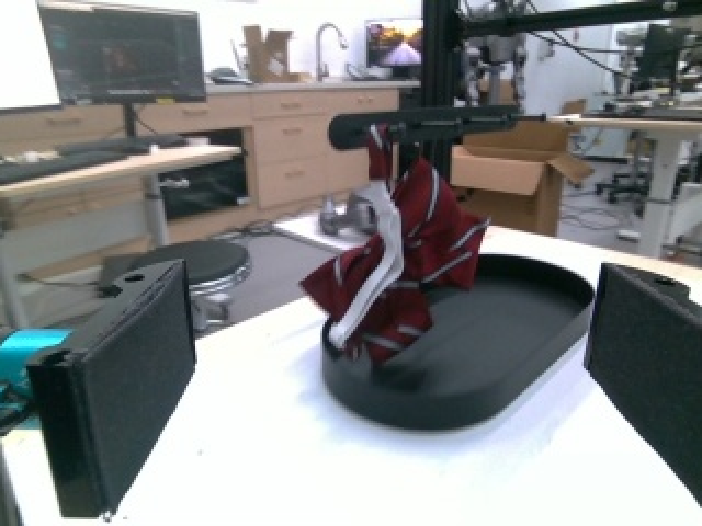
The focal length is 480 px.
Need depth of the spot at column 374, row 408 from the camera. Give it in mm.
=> 318 mm
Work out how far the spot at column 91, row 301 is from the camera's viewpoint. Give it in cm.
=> 200.6 cm
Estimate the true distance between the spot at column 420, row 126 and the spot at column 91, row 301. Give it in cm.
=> 202.4 cm
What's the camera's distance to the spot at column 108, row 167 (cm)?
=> 134.0 cm
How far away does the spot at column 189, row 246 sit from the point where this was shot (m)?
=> 1.350 m
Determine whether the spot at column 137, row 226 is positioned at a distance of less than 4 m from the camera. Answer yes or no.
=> Yes
